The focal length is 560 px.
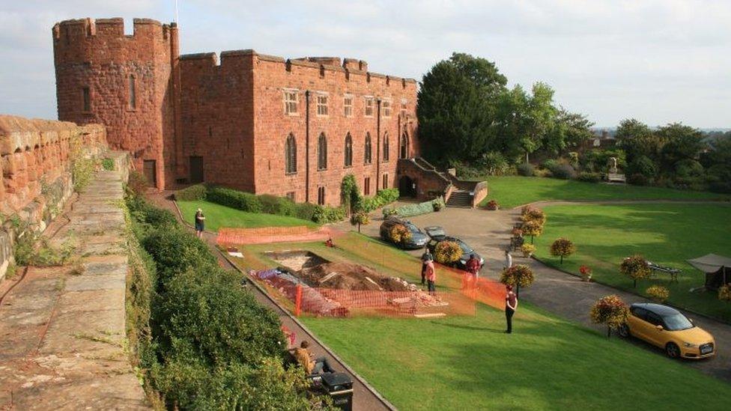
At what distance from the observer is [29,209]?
8086 mm

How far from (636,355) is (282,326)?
9.97m

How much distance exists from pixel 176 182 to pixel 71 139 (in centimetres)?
2061

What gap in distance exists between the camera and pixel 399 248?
29.9 m

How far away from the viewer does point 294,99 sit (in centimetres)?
3656

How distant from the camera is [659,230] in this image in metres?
35.5

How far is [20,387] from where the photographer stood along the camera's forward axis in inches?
159

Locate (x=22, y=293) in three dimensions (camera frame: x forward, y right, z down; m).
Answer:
(5.95, -3.61, 0.93)

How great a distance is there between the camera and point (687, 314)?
2089 centimetres

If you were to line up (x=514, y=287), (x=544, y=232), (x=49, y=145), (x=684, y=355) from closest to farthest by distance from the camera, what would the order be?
(x=49, y=145), (x=684, y=355), (x=514, y=287), (x=544, y=232)

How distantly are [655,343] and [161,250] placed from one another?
15026 mm

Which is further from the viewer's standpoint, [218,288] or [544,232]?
[544,232]

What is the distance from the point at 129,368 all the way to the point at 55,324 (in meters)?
1.20

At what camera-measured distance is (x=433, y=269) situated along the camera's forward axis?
66.9 feet

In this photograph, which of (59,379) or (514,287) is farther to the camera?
(514,287)

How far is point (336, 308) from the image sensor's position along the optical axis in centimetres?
1596

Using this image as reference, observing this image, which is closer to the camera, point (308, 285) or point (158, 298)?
point (158, 298)

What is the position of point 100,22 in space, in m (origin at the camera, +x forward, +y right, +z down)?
(31.02, -14.56, -10.09)

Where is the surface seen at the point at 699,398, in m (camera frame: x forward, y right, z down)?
(12.98, 7.68, 4.45)

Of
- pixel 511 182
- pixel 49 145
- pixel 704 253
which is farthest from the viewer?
pixel 511 182

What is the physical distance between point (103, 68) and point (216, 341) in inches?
1039

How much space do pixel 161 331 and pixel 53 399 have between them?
259 inches

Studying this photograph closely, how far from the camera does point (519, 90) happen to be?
6269cm
